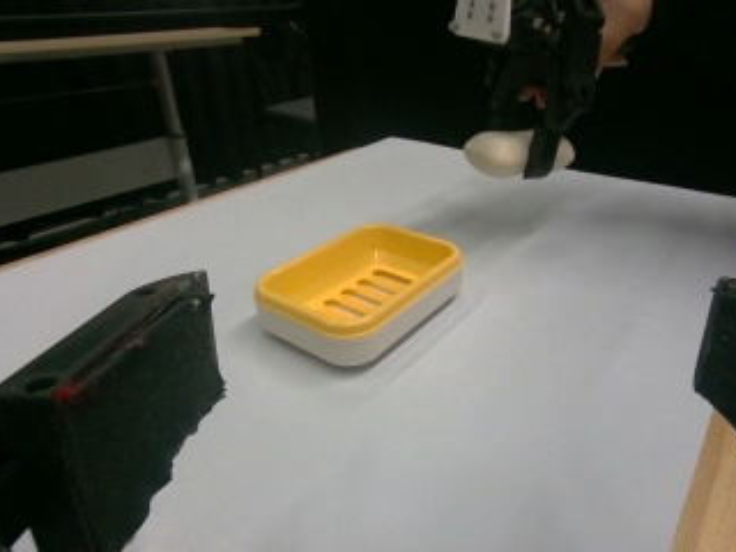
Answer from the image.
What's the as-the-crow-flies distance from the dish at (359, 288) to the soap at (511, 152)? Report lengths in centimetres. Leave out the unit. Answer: 15.5
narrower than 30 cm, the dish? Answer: yes
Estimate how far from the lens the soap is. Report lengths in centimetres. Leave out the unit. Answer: 38.1
